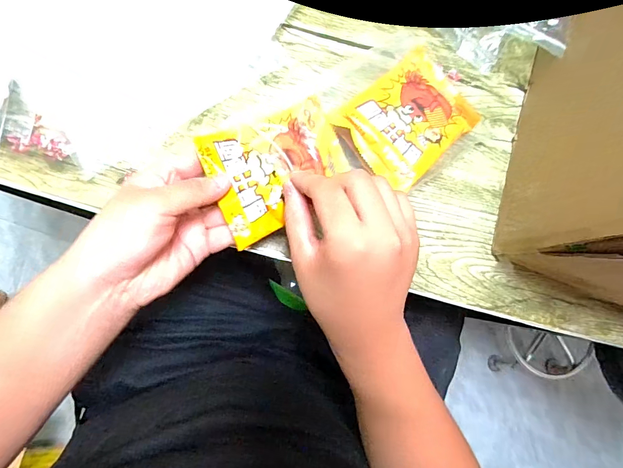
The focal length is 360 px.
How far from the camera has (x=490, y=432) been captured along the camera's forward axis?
3.546 feet

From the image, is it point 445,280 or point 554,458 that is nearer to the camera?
point 445,280

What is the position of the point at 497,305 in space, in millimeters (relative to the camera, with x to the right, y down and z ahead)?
(178, 68, 342)

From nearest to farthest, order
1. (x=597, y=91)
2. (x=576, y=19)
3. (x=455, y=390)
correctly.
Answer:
(x=597, y=91), (x=576, y=19), (x=455, y=390)

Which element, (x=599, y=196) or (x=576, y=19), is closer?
(x=599, y=196)

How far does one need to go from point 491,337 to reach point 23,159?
3.824 feet

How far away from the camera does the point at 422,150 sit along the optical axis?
31.9 cm

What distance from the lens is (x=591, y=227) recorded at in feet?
0.777

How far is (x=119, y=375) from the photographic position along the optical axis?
368 mm

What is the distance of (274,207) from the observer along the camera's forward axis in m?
0.273

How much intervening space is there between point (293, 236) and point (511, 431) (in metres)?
1.187

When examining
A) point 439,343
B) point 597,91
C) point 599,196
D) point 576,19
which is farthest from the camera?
point 439,343

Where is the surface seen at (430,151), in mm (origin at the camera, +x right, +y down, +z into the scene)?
(107, -74, 321)

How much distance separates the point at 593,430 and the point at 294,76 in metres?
1.461

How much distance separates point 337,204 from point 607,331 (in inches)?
12.74

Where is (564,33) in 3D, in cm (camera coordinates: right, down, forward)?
(23.3, -18.5, 33.0)

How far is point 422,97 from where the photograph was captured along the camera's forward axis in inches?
13.03

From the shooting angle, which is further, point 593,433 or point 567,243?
point 593,433

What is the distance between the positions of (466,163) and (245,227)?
0.755 ft

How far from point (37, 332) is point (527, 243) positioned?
1.215 feet

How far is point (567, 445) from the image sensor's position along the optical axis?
1116mm

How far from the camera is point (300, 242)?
246mm

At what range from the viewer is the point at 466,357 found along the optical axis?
108.1cm
